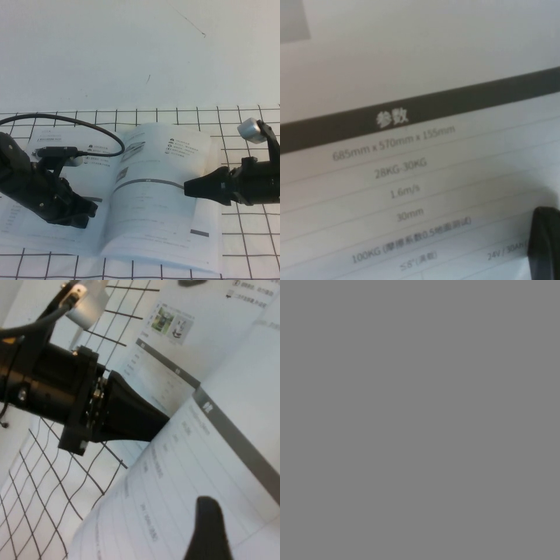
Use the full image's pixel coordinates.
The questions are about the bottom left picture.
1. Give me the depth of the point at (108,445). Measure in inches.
17.1 in.
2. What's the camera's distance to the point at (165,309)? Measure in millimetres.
424 mm.
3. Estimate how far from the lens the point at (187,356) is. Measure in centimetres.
35.6 cm.
